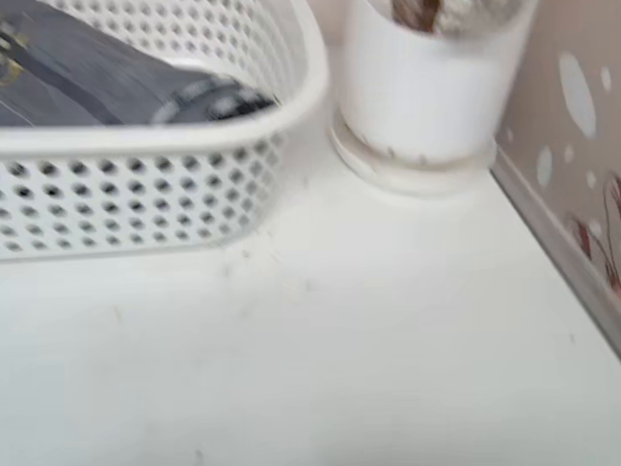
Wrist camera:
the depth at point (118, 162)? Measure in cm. I'd estimate 27.7 centimetres.
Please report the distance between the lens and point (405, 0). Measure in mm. 354 millimetres or so.
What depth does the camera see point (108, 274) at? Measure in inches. Roughly 12.2 inches from the viewpoint.
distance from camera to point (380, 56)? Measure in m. Approximately 0.348 metres.
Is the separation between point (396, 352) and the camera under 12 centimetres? no
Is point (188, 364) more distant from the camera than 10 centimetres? yes
